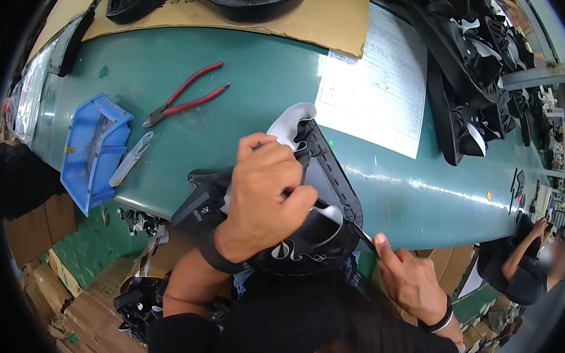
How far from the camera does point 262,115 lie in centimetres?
27.4

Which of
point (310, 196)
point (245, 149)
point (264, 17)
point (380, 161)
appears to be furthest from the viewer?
point (380, 161)

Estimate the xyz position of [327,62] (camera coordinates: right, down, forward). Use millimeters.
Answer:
(68, -181, 269)

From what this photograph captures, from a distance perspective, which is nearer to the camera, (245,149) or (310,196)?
(310,196)

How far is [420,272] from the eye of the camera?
0.18 meters

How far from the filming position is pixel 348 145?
0.29 meters

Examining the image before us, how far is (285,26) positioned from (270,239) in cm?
29.3

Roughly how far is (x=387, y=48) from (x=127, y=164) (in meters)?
0.49

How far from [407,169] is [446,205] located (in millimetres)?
164

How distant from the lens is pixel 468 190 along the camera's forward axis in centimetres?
32.6

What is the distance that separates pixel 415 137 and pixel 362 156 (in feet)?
0.40

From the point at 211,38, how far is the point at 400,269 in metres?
0.43

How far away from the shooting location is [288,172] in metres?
0.17

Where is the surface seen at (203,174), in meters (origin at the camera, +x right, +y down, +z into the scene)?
(-0.103, -0.002, 0.245)

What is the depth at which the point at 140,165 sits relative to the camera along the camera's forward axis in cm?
27.2

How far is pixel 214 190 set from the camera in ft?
0.74

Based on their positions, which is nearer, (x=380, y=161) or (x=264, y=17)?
(x=264, y=17)

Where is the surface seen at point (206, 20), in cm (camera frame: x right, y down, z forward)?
(-13.0, -25.0, 23.1)

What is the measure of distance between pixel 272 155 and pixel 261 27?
8.63 inches

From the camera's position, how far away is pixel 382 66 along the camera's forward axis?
10.80 inches

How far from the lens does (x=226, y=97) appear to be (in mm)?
268

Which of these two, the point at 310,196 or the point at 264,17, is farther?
the point at 264,17

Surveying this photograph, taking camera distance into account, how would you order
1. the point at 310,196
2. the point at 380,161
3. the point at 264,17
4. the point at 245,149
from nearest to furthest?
1. the point at 310,196
2. the point at 245,149
3. the point at 264,17
4. the point at 380,161
